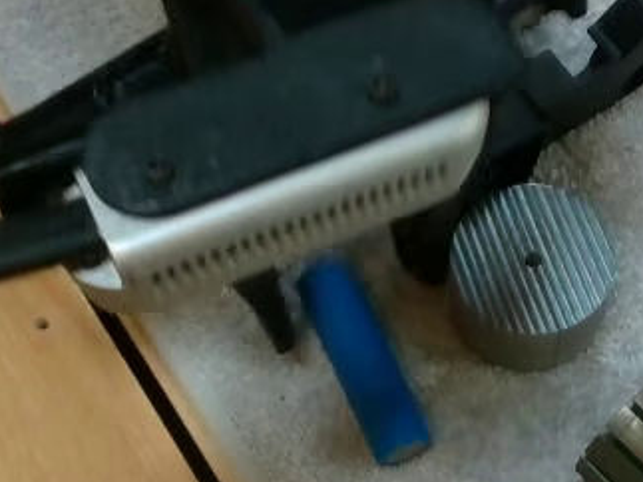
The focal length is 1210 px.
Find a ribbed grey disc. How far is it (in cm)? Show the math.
Position in the image: (532, 255)
Endpoints: (533, 184), (533, 369)
Apparent size = 369 − 184 = 185 px
Actual size ≈ 5.5 cm
Depth = focal length × actual size ÷ apparent size = 1210 × 5.5 ÷ 185 = 36.0 cm
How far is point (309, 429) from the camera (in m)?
0.367
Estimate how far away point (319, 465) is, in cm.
36.3
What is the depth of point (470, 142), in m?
0.232
